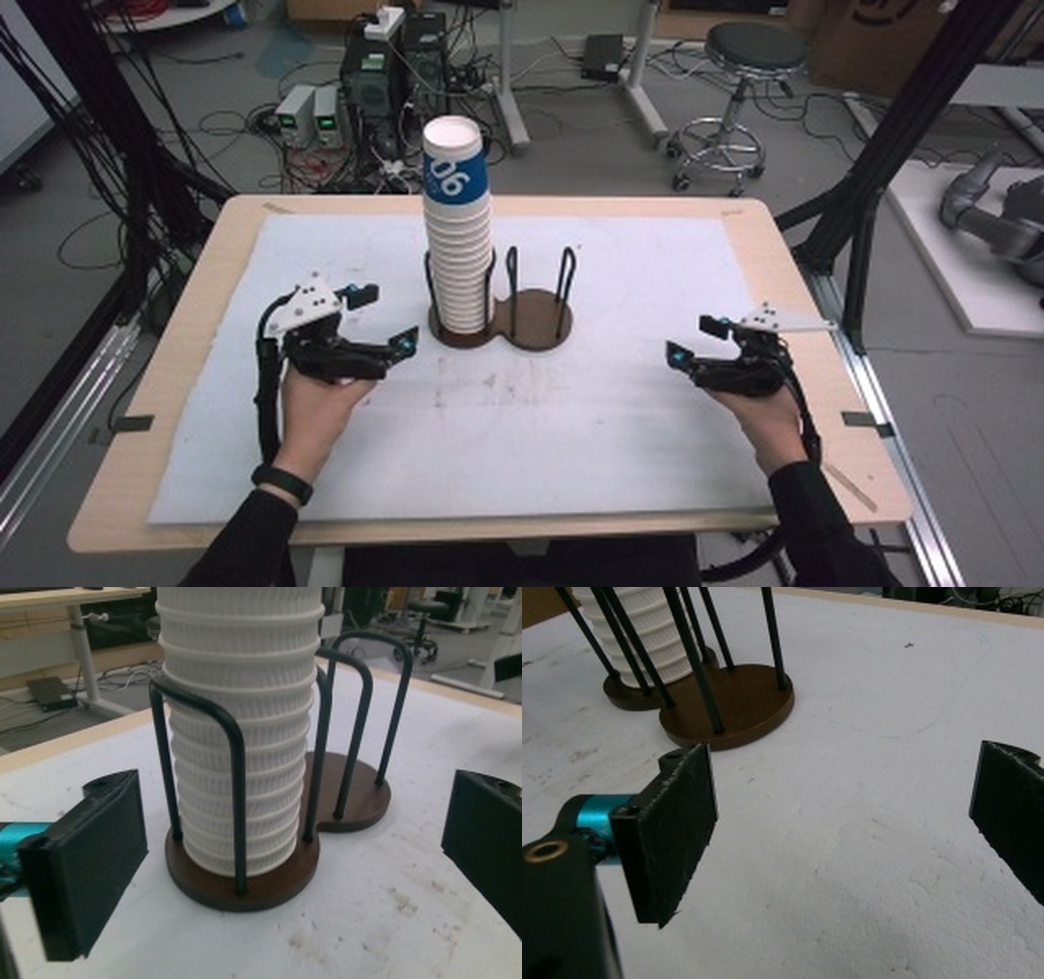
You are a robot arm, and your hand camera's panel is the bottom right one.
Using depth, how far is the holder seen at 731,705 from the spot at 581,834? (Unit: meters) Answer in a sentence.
The distance separating the holder seen at 731,705 and the spot at 581,834 is roughly 0.210 m.
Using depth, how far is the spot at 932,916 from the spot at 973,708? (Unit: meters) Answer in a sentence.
The distance separating the spot at 932,916 and the spot at 973,708 is roughly 0.159 m.
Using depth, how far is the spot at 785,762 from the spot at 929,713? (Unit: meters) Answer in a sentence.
The distance separating the spot at 785,762 and the spot at 929,713 is roughly 0.109 m.
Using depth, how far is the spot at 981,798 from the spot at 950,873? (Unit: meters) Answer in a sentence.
The distance separating the spot at 981,798 and the spot at 950,873 is roughly 0.078 m.
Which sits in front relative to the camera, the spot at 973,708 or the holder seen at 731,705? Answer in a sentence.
Of the spot at 973,708 and the holder seen at 731,705, the one in front from the camera's view is the spot at 973,708.
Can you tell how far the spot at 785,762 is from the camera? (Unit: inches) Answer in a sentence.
The camera sees the spot at 785,762 at a depth of 9.3 in.
